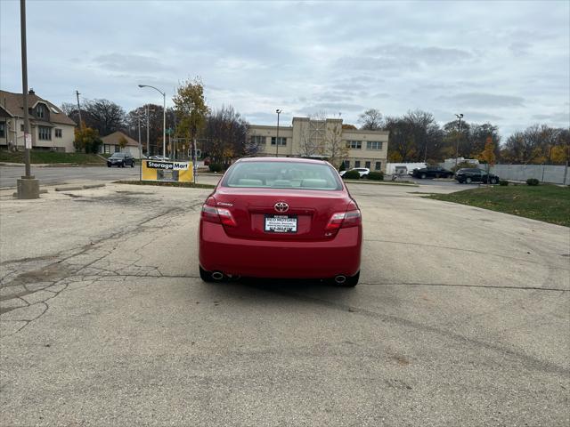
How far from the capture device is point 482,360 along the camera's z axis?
11.3ft

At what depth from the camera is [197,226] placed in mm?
9258

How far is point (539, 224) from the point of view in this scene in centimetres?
1259

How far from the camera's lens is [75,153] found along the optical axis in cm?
5456

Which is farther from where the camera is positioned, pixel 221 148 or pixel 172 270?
pixel 221 148

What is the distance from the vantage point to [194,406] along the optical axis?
8.73ft

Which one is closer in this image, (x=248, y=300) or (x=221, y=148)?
(x=248, y=300)

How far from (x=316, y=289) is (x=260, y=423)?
2.60 m

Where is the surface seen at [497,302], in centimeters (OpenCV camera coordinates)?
(249, 104, 498)

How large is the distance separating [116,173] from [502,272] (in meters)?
31.0

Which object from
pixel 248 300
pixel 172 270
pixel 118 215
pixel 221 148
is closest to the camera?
pixel 248 300

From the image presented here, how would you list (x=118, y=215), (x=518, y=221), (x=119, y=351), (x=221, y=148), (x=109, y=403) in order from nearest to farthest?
(x=109, y=403) < (x=119, y=351) < (x=118, y=215) < (x=518, y=221) < (x=221, y=148)

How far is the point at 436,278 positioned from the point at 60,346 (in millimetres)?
4600

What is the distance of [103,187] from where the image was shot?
18.6 m

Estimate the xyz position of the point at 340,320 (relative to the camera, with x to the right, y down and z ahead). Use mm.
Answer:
(540, 1041, 4117)

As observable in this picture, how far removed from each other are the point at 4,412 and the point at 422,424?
8.27 feet

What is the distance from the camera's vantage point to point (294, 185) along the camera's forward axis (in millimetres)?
4914

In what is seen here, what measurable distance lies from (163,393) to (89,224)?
7.01 m

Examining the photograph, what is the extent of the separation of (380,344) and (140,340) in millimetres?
2033

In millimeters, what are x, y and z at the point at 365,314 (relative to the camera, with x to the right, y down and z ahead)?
(820, 1028, 4320)

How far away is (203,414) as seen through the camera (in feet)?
8.45

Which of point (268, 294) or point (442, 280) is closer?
point (268, 294)

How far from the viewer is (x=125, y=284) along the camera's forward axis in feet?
16.7
